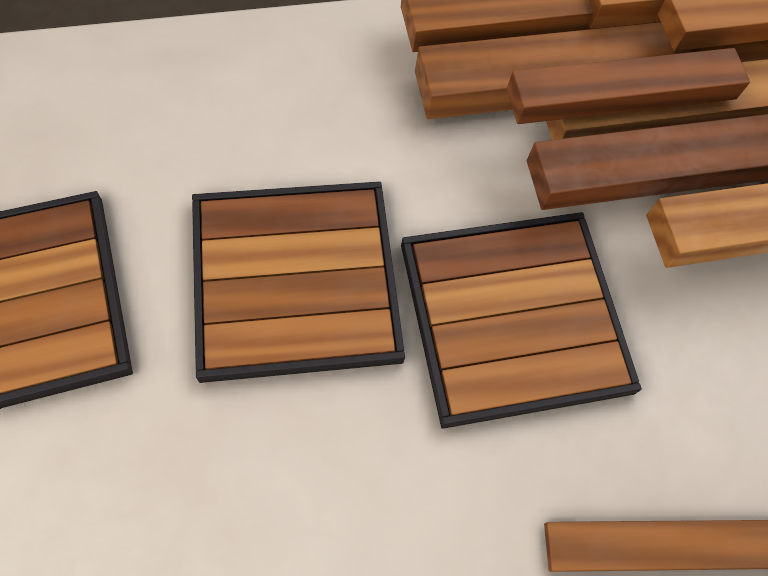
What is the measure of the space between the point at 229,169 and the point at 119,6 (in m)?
1.339

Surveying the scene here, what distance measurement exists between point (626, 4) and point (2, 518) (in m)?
1.062

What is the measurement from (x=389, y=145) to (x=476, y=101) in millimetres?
140

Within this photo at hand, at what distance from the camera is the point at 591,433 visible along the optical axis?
925 mm

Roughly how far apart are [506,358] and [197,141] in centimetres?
53.6

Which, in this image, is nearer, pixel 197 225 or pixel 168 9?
pixel 197 225

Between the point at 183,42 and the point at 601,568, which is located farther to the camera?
the point at 183,42

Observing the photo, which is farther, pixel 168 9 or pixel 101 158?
pixel 168 9

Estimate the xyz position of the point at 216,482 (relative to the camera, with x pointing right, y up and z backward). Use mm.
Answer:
(-200, -232, -871)

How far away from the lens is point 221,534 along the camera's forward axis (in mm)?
848

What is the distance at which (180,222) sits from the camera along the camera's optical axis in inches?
39.44

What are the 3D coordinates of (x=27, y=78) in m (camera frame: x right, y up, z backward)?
(-0.526, 0.309, -1.077)

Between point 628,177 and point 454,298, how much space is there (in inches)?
10.87

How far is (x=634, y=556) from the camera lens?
854mm

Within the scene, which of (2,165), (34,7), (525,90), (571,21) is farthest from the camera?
(34,7)

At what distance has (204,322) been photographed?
3.016 ft

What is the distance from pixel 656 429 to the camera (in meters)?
0.932

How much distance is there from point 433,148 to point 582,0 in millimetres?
313

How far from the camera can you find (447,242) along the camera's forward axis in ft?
3.234

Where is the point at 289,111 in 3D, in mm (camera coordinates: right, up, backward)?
(-140, 262, -1085)

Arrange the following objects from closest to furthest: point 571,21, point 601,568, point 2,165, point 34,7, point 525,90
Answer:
point 601,568 < point 525,90 < point 2,165 < point 571,21 < point 34,7

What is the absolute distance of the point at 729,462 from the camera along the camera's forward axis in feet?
3.025

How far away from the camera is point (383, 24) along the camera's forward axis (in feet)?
3.815
